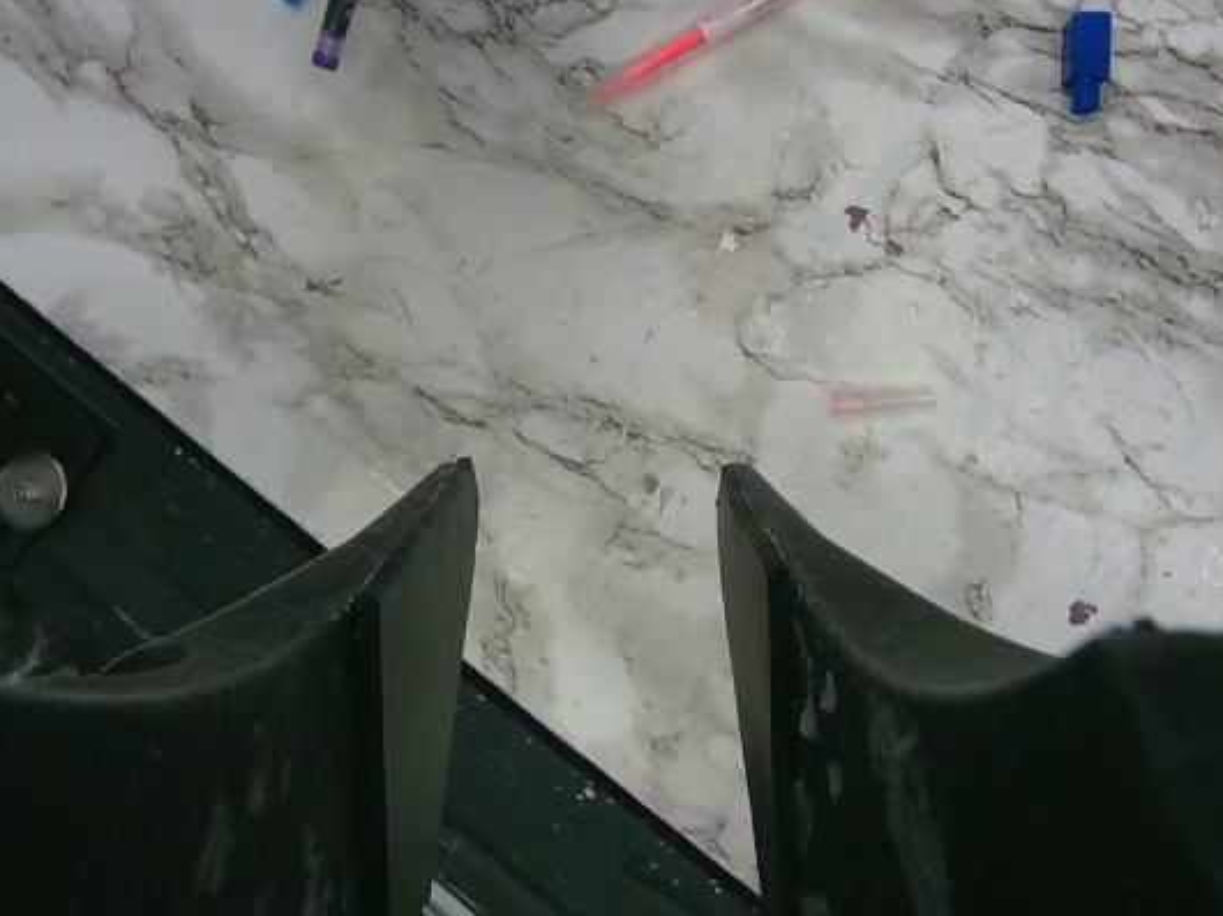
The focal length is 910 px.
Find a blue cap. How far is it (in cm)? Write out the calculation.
Location: (1088, 56)
Endpoints: (1083, 114), (1090, 8)
Apparent size = sqrt((1090 - 1083)**2 + (114 - 8)**2) = 106 px
Physical size ~ 3.6 cm
Depth = focal length * physical size / apparent size = 910 * 3.6 / 106 = 30.9 cm
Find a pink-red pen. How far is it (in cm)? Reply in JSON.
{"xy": [760, 1], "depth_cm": 32.6}
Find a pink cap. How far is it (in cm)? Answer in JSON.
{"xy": [882, 402], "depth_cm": 30.9}
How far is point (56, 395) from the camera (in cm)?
34.7
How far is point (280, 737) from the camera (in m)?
0.069
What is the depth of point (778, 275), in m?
0.321
